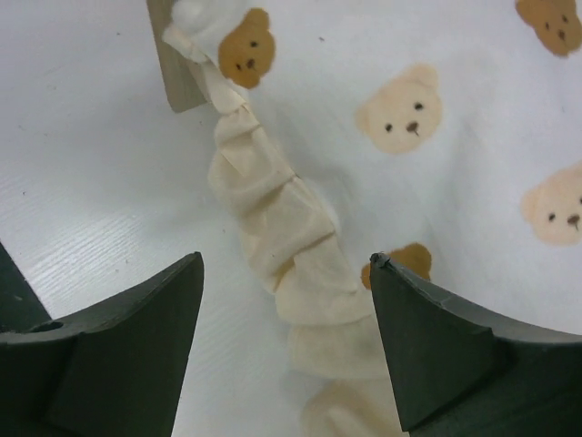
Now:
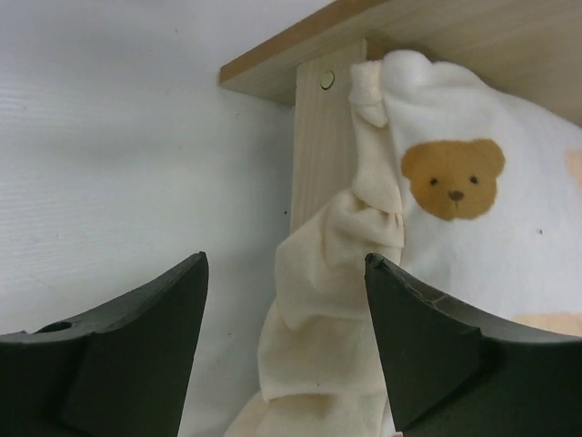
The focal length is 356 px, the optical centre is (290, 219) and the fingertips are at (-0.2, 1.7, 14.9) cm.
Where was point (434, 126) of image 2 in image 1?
[219, 31]
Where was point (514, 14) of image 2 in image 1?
out of view
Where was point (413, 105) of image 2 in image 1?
[204, 30]
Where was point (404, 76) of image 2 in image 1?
[186, 18]
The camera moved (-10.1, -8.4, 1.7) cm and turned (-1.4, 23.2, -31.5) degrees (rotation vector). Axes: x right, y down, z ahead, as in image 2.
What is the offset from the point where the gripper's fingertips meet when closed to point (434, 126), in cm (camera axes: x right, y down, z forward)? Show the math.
Same point in image 1: (219, 31)
Lens distortion: small
With the camera's turn undone = (219, 31) rotated by (1.4, -23.2, 31.5) degrees = (189, -54)
Parallax in x = 189 - 434 = -245 px
Pixels from centre = 189 - 290 = -101 px
Depth = (focal length * move right - pixels from centre * move ahead) / parallax = (356 * (-10.1) - (-101) * 1.7) / (-245) = (-3595.6 - (-171.7)) / (-245) = -3423.9 / (-245) = 14.0 cm
Right of the camera = (x - centre x) * depth / focal length = (434 - 290) * 14.0 / 356 = 5.7 cm
Down from the camera = (y - centre y) * depth / focal length = (126 - 219) * 14.0 / 356 = -3.7 cm
From the fingertips = (right, down, depth) - fingertips = (5.7, -3.7, 14.0) - (-0.2, 1.7, 14.9) = (5.9, -5.4, -0.9) cm
If I closed now, would that point be between the fingertips? no
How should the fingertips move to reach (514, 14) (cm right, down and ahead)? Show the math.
Same point in image 1: out of view, so can't triangulate
Depth ~ 14.4 cm
Right of the camera ~ 9.2 cm
Down from the camera ~ -8.4 cm
From the fingertips = (right, down, depth) - fingertips = (9.2, -8.4, 14.4) - (-0.2, 1.7, 14.9) = (9.4, -10.1, -0.5) cm
If I closed now, would that point be between the fingertips? no
